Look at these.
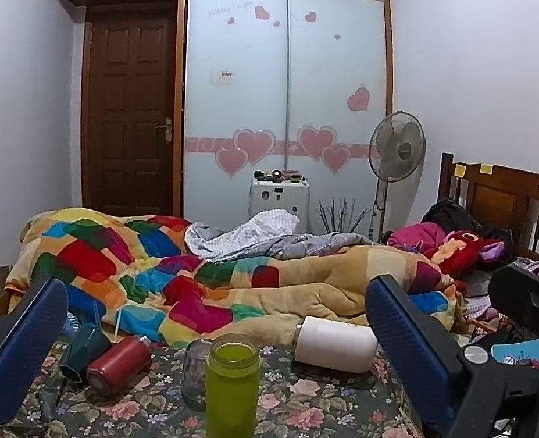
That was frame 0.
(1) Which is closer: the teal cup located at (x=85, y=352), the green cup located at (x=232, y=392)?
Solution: green cup
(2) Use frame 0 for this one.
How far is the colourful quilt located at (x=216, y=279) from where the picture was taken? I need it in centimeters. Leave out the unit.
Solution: 107
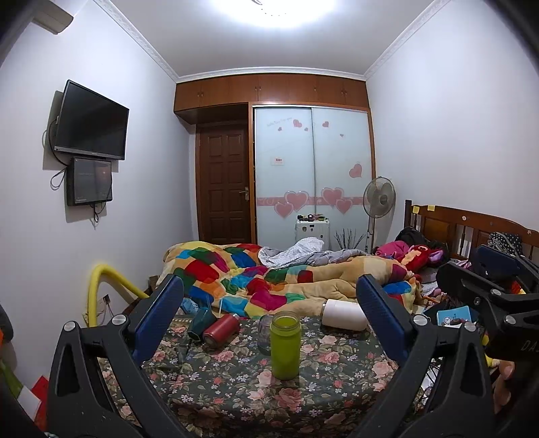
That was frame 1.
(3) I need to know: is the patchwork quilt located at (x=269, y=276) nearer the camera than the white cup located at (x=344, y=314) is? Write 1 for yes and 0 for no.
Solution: 0
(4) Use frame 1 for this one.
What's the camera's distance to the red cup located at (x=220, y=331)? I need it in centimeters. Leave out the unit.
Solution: 49
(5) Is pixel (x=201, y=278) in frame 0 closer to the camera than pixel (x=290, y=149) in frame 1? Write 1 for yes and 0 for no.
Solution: 1
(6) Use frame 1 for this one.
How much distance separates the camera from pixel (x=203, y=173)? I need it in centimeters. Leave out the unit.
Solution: 298
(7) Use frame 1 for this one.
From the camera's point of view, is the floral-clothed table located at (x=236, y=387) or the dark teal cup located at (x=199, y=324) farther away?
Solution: dark teal cup
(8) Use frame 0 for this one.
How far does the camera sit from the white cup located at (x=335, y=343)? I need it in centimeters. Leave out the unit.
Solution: 56
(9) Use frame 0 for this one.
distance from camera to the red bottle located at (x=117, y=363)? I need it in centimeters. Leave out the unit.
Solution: 49
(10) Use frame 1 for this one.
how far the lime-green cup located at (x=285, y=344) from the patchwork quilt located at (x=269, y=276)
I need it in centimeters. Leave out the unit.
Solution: 74
